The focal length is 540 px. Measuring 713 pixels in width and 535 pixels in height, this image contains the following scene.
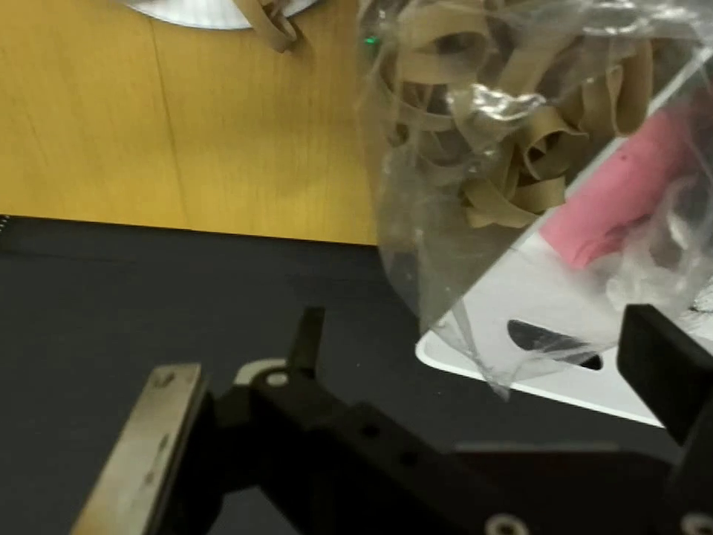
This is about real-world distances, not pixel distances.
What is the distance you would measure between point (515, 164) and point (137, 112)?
305 mm

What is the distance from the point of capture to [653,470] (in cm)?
9.0

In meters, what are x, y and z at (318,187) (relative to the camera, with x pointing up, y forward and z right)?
(0.069, 0.469, -0.032)

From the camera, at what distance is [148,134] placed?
1.436 ft

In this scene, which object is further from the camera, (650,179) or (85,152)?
(85,152)

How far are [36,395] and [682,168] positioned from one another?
21.33 inches

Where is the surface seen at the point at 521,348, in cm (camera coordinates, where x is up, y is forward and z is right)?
(-6.4, 42.6, 13.1)

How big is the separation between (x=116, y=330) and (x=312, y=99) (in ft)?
0.903

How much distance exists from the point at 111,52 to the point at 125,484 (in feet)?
1.242

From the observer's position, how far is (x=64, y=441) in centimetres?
44.7

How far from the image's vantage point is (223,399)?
0.383ft

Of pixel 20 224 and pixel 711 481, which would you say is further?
pixel 20 224

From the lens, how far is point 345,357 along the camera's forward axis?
0.500 m

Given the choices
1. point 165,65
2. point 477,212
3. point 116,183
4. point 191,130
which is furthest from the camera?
point 116,183

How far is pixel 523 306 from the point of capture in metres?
0.459

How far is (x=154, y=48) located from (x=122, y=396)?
281mm

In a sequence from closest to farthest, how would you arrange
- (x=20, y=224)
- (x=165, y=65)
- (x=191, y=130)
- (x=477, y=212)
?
(x=477, y=212) < (x=165, y=65) < (x=191, y=130) < (x=20, y=224)

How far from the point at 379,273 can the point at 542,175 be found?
0.983 ft

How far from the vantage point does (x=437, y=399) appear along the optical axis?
0.488 meters

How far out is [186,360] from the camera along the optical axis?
49.1cm

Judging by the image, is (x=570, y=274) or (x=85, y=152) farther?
(x=570, y=274)

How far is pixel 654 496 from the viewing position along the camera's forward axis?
0.273 feet

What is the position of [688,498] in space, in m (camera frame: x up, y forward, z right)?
(-0.031, 0.072, 0.045)
